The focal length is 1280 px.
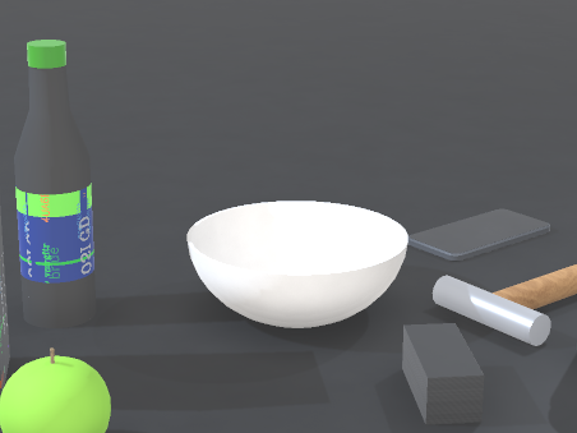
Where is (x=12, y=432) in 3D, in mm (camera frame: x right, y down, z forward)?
(-176, 137, 829)

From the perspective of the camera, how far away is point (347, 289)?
100.9 centimetres

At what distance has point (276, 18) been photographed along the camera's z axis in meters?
2.464

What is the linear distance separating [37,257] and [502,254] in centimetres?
44.9

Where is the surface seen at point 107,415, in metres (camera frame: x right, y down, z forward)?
(-0.118, 0.131, 0.850)

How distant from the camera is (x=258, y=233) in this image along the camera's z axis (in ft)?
3.804

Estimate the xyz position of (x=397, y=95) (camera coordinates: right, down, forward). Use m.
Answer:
(0.159, -0.177, 1.862)

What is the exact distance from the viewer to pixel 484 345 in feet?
3.381

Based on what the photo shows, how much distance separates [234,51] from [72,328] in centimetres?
115.6

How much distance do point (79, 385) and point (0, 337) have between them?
0.135 m

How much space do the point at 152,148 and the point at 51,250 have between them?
0.550 metres

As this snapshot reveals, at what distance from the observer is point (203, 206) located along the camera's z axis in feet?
4.485

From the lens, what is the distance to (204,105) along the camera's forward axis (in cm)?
179.3

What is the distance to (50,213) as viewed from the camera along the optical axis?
103.1 centimetres

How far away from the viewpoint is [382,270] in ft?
3.357

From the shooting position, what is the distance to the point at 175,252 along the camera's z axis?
1234 millimetres
